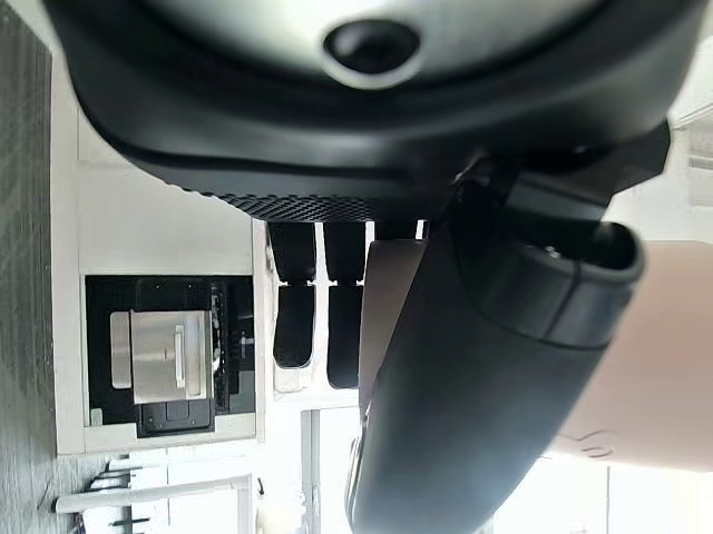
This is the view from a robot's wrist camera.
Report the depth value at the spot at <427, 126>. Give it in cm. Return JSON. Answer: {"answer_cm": 5.3}
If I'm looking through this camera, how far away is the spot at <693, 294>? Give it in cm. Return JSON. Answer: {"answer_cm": 9.6}
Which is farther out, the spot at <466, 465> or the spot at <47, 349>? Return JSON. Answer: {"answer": "spot at <47, 349>"}
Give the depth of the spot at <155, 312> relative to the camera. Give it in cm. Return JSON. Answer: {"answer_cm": 105.7}
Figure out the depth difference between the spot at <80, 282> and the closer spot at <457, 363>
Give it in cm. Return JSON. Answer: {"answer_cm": 112.4}
